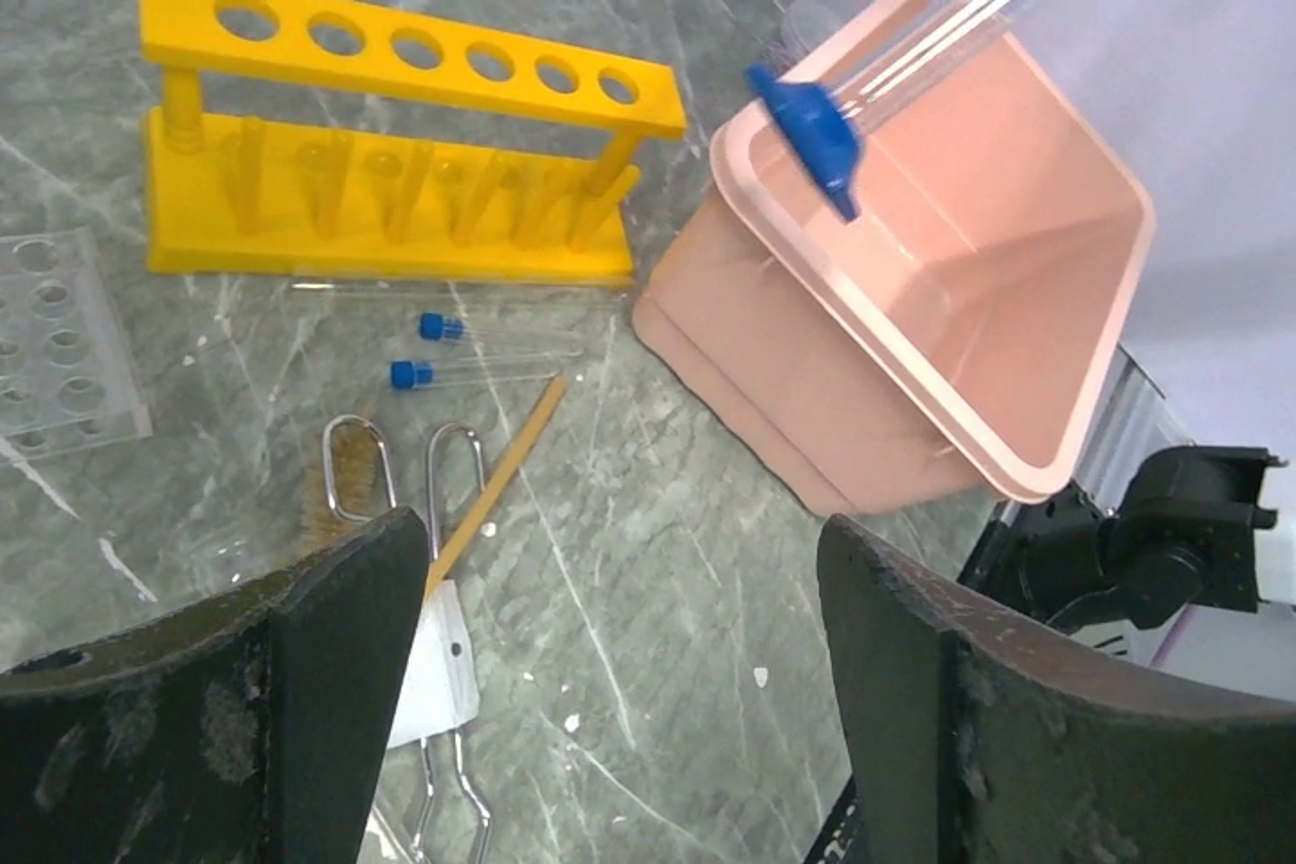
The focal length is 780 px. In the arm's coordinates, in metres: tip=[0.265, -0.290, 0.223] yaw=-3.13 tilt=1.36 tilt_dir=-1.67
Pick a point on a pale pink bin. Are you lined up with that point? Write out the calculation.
Pale pink bin: at (890, 342)
Going straight down, the gripper lands at: (401, 676)
Error right in the image: about 0.145 m
Error up in the image: about 0.121 m
Image right, in the arm's axes = (cos(yaw), sin(yaw)) = (cos(-3.13), sin(-3.13)) = (-1.000, -0.012)
Image up, in the arm's axes = (-sin(yaw), cos(yaw)) = (0.012, -1.000)
Move = error right * image right + error up * image up = 0.145 * (-1.000, -0.012) + 0.121 * (0.012, -1.000) = (-0.144, -0.123) m
Target = tip + move = (0.265, -0.290) + (-0.144, -0.123) = (0.121, -0.413) m
Length of the move = sqrt((-0.144)^2 + (-0.123)^2) = 0.189 m
Lined up (within 0.02 m)? 0.189 >= 0.02, so no
